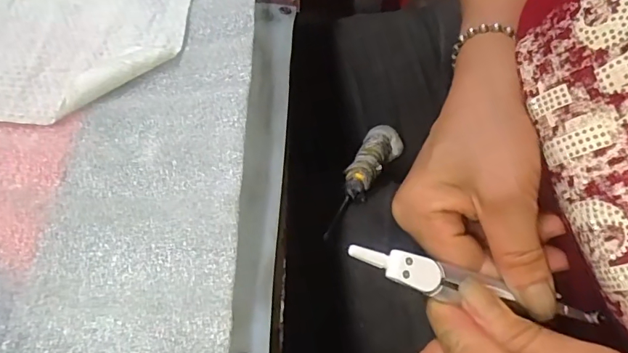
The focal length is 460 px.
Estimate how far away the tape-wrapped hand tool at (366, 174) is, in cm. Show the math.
Opposite edges: (403, 142), (323, 236)
Actual span across the line of sight ≈ 8.8 cm
Span in the image = sqrt((403 - 323)^2 + (236 - 142)^2) = 123 px
Depth = focal length * actual span / span in the image = 460 * 8.8 / 123 = 32.9 cm
